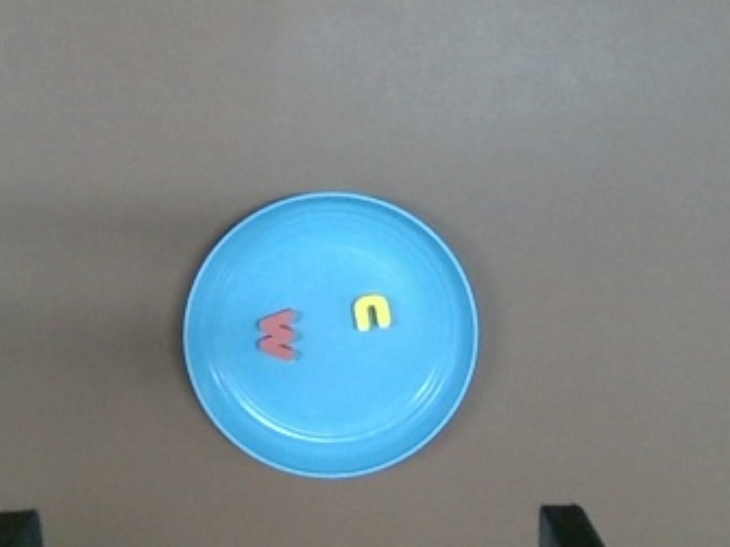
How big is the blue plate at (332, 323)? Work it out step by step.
Actual span ≈ 19.8 cm
Edges: (184, 334), (478, 334)
Span in the image = 478 − 184 = 294 px
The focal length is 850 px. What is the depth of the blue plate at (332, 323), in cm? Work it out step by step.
Distance = focal length × actual span / span in the image = 850 × 19.8 / 294 = 57.2 cm
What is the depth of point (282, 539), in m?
0.608
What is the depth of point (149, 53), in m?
0.564
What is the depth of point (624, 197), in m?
0.584
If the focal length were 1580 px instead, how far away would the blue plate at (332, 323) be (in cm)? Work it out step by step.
Distance = focal length × actual span / span in the image = 1580 × 19.8 / 294 = 106.4 cm
